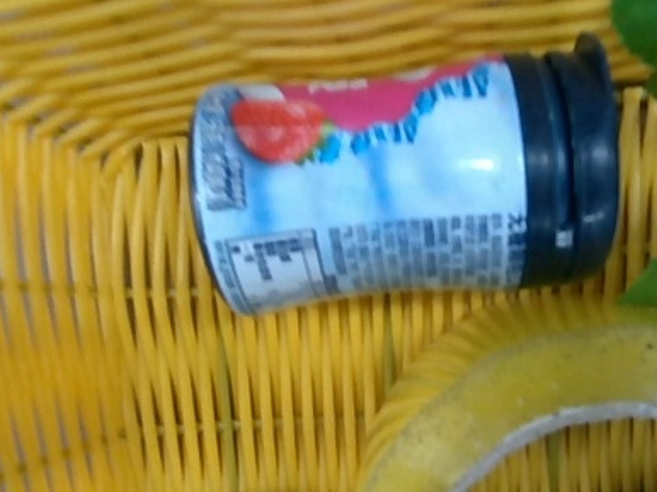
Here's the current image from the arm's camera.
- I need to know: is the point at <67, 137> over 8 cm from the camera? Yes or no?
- yes
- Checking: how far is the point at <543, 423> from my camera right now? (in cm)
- 11.7 cm
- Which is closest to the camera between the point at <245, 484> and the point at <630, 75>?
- the point at <630, 75>
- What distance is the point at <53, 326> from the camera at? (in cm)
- 16.5 cm
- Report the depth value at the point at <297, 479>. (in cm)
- 17.6 cm
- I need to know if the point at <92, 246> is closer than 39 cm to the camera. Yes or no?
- yes
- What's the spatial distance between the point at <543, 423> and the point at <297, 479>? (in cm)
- 8.2 cm
